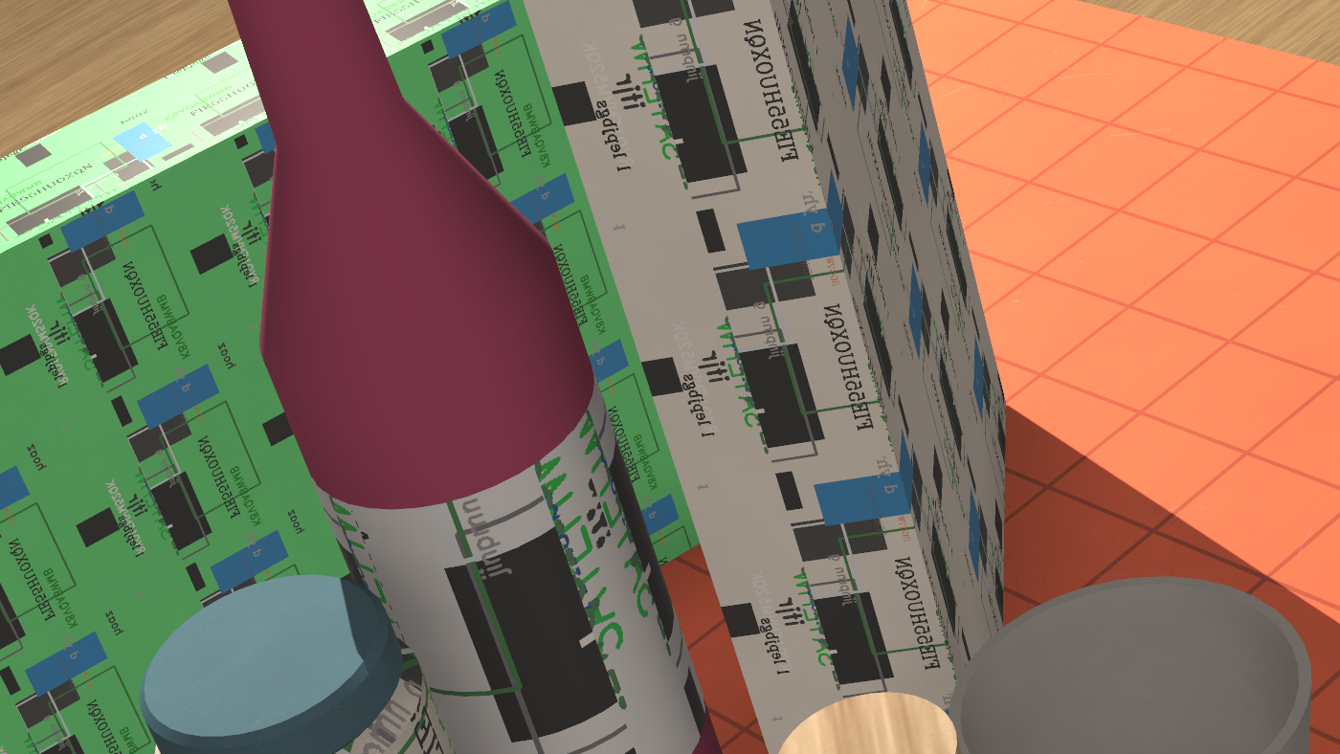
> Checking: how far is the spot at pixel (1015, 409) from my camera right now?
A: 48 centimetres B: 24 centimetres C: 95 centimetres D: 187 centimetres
C
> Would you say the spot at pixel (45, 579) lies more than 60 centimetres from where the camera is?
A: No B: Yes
B
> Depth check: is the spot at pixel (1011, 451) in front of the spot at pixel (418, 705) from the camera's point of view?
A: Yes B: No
B
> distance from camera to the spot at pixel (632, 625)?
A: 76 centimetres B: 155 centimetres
A
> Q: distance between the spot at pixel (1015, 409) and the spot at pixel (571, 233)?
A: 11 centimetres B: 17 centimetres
B
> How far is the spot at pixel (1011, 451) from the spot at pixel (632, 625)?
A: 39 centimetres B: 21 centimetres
B
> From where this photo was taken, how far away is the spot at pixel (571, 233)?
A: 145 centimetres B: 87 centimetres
B
